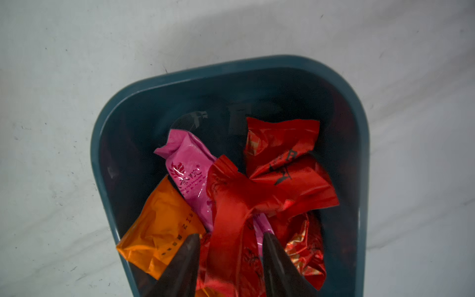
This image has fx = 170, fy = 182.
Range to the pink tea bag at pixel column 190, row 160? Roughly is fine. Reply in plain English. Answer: The pink tea bag at pixel column 190, row 160 has a depth from the camera of 5 inches.
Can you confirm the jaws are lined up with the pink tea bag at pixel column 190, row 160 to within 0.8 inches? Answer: Nope
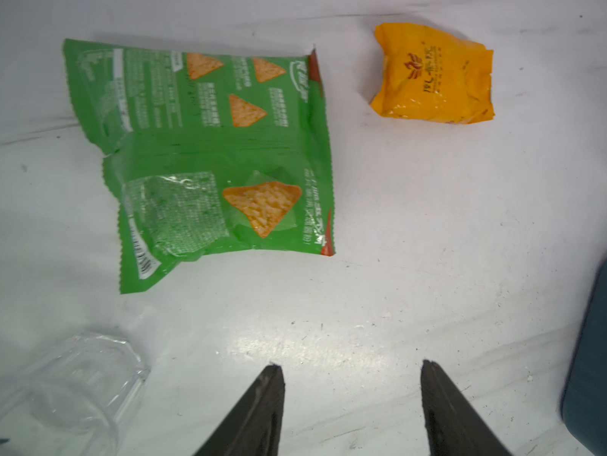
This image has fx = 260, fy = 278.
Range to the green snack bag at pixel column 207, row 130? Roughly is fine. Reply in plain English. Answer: The green snack bag at pixel column 207, row 130 has a depth from the camera of 5 inches.
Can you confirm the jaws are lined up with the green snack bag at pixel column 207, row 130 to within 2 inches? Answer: Nope
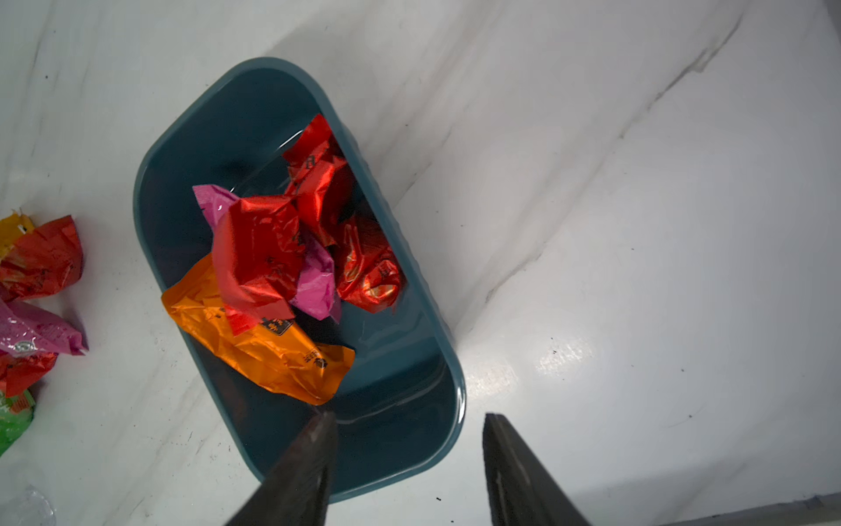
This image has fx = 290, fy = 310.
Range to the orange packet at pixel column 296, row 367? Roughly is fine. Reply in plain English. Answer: The orange packet at pixel column 296, row 367 has a depth from the camera of 8 inches.
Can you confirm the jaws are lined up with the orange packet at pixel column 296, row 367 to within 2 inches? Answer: Nope
